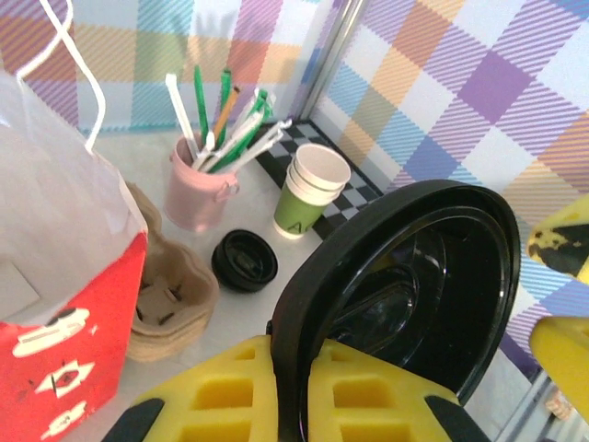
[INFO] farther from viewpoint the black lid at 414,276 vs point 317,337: black lid at 414,276
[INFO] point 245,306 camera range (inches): 19.5
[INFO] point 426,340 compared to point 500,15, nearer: point 426,340
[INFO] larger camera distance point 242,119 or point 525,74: point 525,74
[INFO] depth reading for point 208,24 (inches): 24.4
